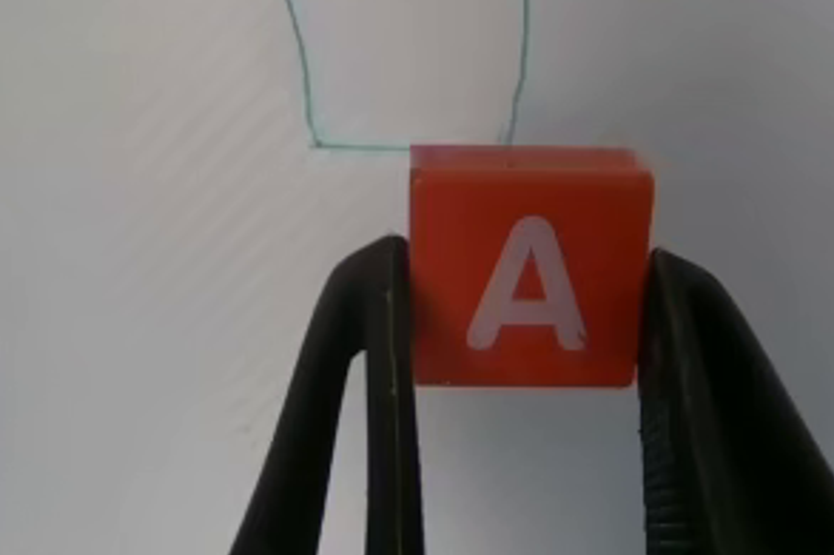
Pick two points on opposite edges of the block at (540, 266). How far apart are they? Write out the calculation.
Real size ≈ 3.0 cm
Edge pixels: (411, 266), (644, 266)
Apparent size = 644 − 411 = 233 px
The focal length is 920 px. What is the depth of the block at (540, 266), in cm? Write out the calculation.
Distance = focal length × real size / apparent size = 920 × 3.0 / 233 = 11.8 cm
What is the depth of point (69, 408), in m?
0.209
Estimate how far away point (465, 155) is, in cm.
12.3
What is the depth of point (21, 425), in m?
0.211
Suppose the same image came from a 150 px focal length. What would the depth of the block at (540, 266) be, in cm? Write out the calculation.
Distance = focal length × real size / apparent size = 150 × 3.0 / 233 = 1.9 cm
